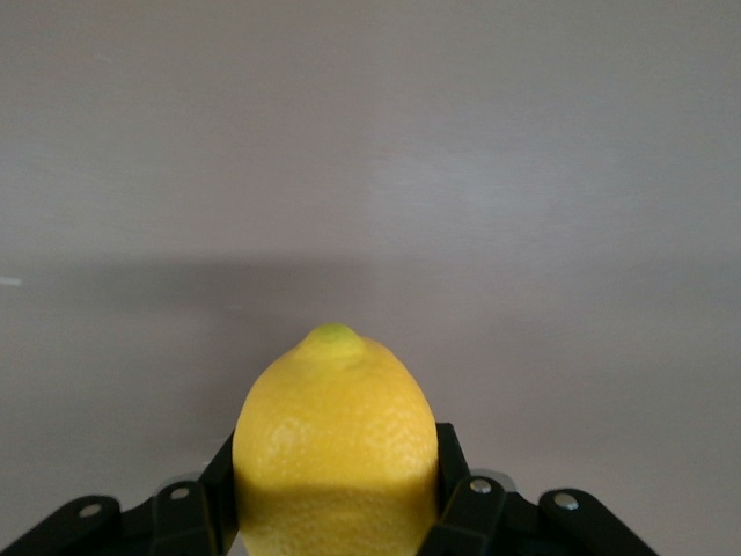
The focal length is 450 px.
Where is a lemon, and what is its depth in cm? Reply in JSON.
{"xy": [336, 445], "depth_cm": 11.7}
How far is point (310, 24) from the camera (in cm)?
24.6
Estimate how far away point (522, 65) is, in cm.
25.0
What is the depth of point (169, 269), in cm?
25.8
